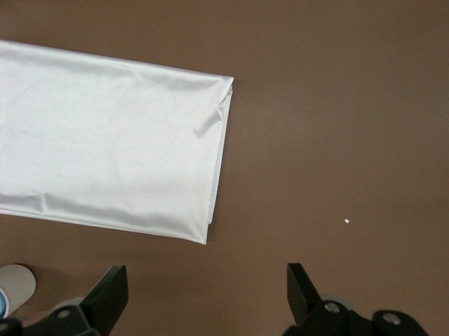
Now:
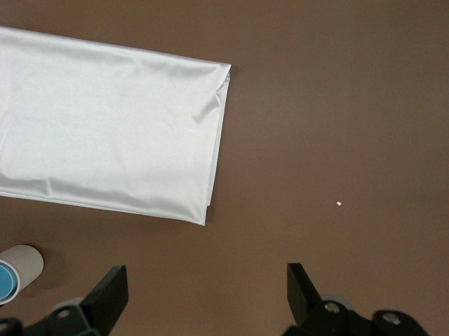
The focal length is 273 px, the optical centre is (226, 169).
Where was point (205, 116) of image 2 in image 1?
[207, 130]
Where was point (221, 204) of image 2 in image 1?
[223, 221]
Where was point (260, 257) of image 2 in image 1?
[264, 278]
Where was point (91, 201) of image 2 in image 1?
[87, 218]
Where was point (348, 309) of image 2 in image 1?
on the gripper
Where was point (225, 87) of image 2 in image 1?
[227, 101]
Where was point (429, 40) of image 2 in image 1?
[437, 52]
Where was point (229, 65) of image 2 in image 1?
[231, 78]
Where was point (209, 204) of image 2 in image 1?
[210, 221]
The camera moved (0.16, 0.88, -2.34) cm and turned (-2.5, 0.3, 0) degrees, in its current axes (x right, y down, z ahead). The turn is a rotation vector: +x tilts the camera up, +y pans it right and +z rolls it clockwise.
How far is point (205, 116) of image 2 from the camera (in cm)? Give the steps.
Match in image 1: (207, 130)
Lens distortion: small
Corrected for the turn = (207, 130) rotated by (2.5, -0.3, 0) degrees = (205, 118)
Shift in y = 118 - 116 = 2 px, too small to triangulate
Depth: about 57.9 cm
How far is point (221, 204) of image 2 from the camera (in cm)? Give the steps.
Match in image 1: (223, 221)
Lens distortion: small
Corrected for the turn = (223, 221) rotated by (2.5, -0.3, 0) degrees = (222, 209)
Shift in y = 209 - 204 = 5 px, too small to triangulate
Depth: about 60.9 cm
